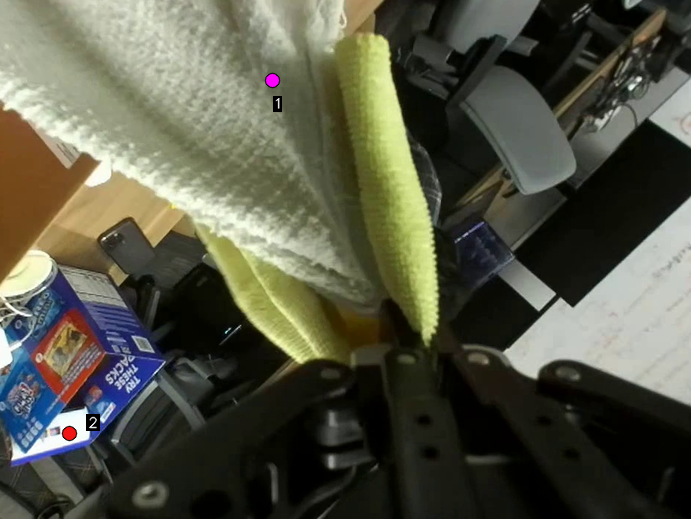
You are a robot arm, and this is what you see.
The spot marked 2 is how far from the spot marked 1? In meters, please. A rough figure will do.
Approx. 1.0 m
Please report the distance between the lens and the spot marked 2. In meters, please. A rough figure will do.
Approx. 1.0 m
